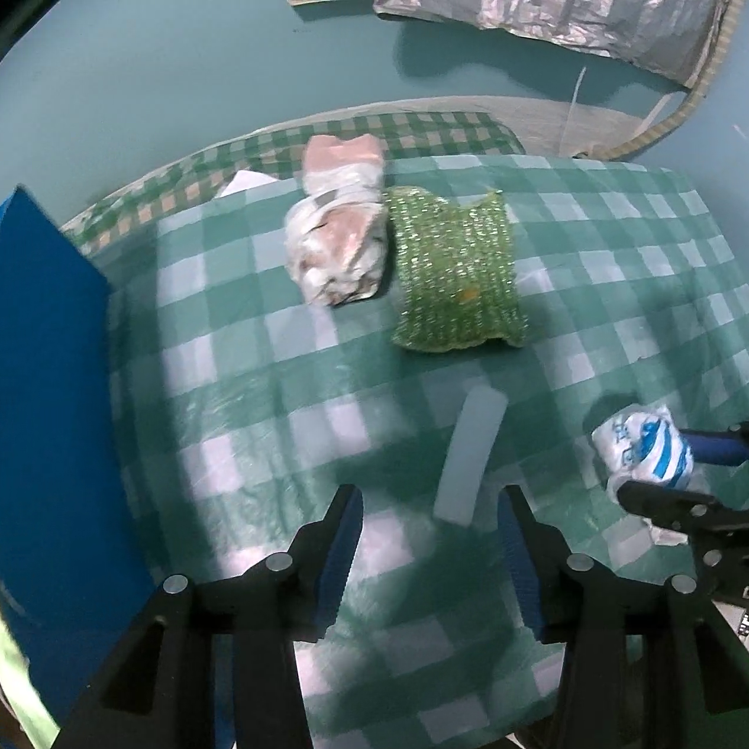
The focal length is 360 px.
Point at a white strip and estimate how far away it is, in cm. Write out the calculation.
Pixel: (483, 409)
Endpoints: (448, 522), (489, 387)
Size in the image = √((489 − 448)² + (522 − 387)²) = 141 px
True size ≈ 7.0 cm
Distance = focal length × true size / size in the image = 360 × 7.0 / 141 = 17.9 cm
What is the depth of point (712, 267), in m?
0.266
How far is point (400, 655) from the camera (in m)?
0.154
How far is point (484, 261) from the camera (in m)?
0.199
